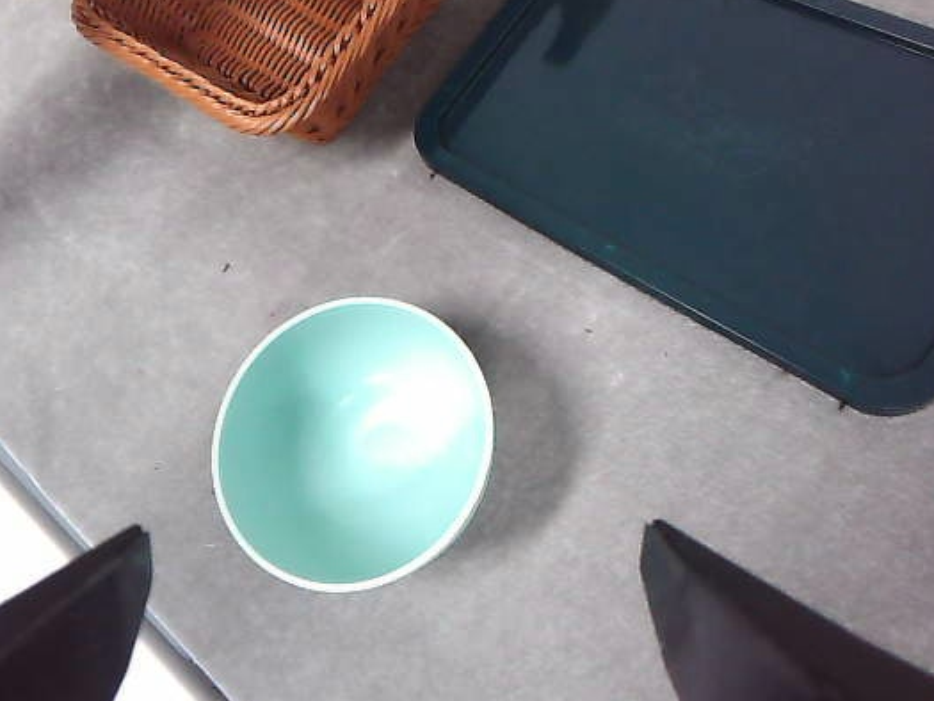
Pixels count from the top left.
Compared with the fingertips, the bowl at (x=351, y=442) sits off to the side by 2.2 centimetres to the left.
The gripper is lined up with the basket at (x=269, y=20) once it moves 7.5 centimetres to the left and 8.5 centimetres up.
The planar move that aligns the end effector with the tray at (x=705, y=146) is 14.0 centimetres to the right and 2.9 centimetres up.
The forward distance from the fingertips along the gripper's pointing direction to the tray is 27.1 centimetres.
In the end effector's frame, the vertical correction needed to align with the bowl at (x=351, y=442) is 10.0 centimetres down.
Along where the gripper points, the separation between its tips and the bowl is 23.0 centimetres.
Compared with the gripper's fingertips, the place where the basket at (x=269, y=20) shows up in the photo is higher.
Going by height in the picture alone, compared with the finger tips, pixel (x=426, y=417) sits higher.
